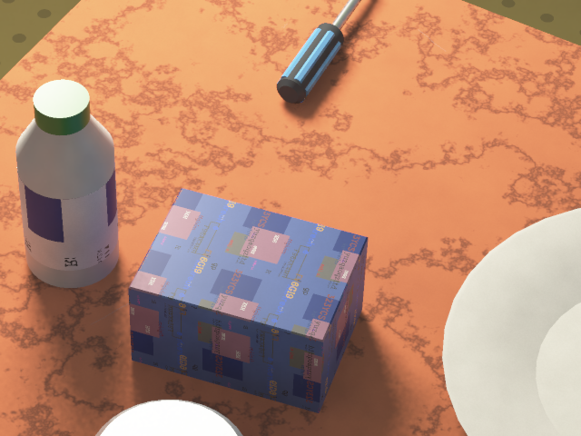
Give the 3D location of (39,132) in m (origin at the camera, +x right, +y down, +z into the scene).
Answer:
(-0.135, -0.046, 1.085)

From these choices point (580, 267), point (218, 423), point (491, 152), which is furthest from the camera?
point (491, 152)

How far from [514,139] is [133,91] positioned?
0.785ft

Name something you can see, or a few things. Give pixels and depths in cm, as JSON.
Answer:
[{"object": "bottle", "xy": [67, 189], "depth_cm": 109.1}, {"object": "screwdriver", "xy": [314, 57], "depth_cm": 126.0}]

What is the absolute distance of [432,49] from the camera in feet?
4.262

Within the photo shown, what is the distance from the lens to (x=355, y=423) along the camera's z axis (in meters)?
1.088

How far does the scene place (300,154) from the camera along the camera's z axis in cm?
122.9

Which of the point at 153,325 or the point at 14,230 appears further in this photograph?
the point at 14,230

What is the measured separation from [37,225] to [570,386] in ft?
1.008

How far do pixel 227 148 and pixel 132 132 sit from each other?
6.0cm

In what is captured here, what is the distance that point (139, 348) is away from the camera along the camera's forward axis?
1.103 metres

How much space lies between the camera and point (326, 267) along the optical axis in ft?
3.553

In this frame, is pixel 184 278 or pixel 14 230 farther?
pixel 14 230

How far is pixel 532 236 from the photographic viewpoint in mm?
1163

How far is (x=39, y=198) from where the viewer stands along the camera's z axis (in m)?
1.101

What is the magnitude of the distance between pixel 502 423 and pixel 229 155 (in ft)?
0.853

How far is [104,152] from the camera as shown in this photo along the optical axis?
1098 millimetres

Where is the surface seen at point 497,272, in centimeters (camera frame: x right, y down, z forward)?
(11.7, 3.1, 114.5)
